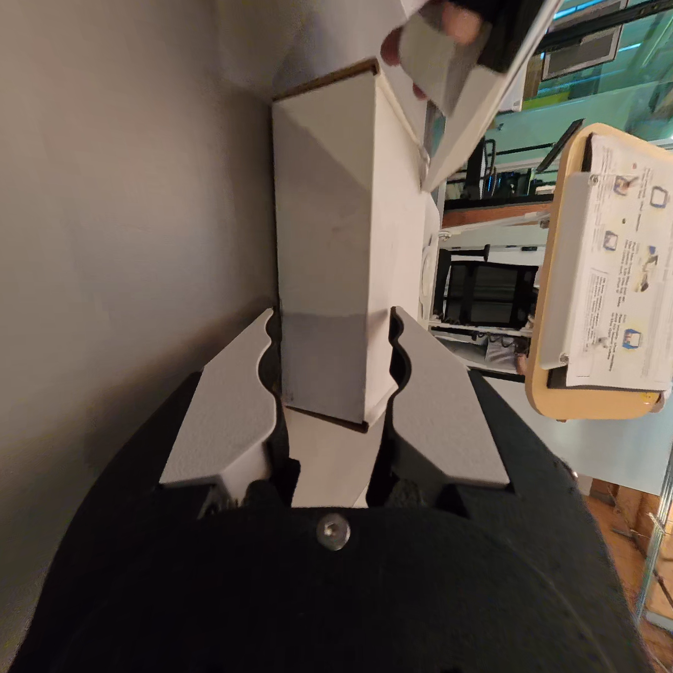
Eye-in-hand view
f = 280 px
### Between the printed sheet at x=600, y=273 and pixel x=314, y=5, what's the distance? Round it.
about 39 centimetres

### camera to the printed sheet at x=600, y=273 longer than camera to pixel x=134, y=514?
yes

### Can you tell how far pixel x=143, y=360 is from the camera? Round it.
about 10 centimetres

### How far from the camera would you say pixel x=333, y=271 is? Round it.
about 13 centimetres

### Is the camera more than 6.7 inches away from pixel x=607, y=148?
yes

